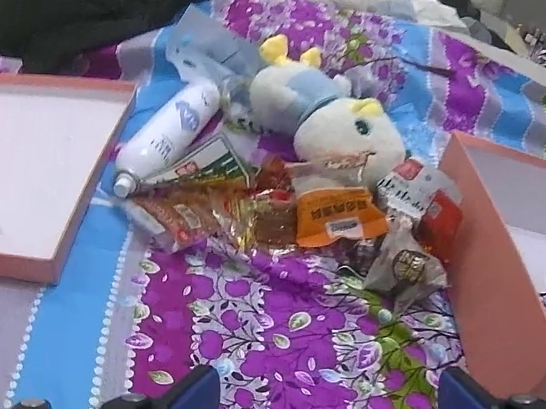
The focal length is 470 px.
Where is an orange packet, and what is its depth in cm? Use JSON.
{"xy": [337, 209], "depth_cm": 48.6}
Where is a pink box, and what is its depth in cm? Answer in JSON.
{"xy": [504, 274], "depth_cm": 39.1}
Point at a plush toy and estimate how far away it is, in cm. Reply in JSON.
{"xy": [331, 126], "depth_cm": 51.8}
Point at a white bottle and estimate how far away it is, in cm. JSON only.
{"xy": [167, 135], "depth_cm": 47.9}
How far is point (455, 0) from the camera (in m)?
1.487
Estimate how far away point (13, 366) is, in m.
0.291
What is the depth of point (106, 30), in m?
0.606
